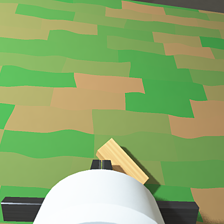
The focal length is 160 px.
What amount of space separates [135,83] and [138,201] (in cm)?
20.5

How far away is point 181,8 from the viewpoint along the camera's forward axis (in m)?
0.396

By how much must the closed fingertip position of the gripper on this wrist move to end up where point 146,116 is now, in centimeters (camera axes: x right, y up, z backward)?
(6.0, 4.7, -7.2)

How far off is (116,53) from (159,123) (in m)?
0.146

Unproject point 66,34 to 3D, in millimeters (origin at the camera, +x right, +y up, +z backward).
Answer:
(-85, 144, -287)

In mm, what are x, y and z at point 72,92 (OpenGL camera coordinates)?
(-59, 29, -230)

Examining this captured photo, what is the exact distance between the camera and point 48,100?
217mm

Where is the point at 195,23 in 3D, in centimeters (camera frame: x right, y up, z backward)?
(19.3, 20.4, -37.2)

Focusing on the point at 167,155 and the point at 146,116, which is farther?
the point at 146,116

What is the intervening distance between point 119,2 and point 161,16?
0.104 m

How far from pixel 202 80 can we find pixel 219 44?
0.126 meters

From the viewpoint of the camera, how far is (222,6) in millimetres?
1878

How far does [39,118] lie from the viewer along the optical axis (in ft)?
0.664

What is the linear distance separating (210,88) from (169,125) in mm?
117

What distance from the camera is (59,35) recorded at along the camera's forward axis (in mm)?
282

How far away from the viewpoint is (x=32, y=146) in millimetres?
185

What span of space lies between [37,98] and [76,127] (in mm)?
70

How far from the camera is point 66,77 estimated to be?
241mm

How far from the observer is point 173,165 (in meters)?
0.204

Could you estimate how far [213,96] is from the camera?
27.2 centimetres

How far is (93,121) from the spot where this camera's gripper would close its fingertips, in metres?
0.069
